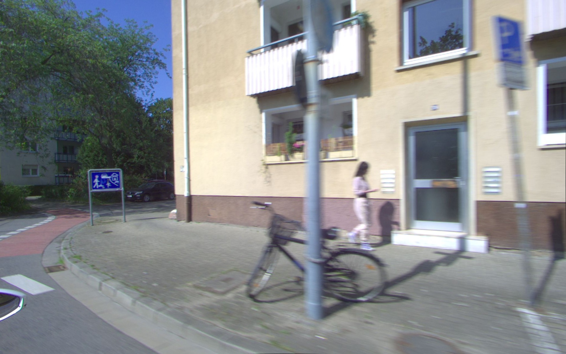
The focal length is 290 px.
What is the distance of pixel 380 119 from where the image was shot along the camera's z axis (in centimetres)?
622

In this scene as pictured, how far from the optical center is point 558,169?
477cm

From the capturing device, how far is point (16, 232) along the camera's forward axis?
359 inches

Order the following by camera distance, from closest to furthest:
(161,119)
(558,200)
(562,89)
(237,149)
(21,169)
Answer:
(558,200) < (562,89) < (237,149) < (21,169) < (161,119)

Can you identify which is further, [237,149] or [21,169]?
[21,169]

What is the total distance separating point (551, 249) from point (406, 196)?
94.6 inches

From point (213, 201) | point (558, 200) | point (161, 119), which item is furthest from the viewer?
point (161, 119)

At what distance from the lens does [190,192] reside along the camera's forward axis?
939cm

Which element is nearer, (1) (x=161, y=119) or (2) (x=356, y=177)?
(2) (x=356, y=177)

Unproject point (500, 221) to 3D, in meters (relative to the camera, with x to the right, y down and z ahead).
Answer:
(3.86, 0.67, 5.15)

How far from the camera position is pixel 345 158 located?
6.61 m

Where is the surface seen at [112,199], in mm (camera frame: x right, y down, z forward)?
(-13077, 1246, 22096)

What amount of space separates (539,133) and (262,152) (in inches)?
225

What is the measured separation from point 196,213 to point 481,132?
7.78 meters

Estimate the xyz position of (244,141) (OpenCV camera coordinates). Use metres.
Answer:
(-1.09, -1.12, 8.19)

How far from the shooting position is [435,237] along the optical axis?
5534 mm

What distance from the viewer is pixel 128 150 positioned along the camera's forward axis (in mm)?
33950

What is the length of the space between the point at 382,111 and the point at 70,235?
344 inches

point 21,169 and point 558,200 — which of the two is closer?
point 558,200

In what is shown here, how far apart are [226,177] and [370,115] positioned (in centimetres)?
441

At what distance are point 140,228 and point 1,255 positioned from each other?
3080 millimetres

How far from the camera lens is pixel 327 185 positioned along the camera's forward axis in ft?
22.6

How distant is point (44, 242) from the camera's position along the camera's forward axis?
7.66 m
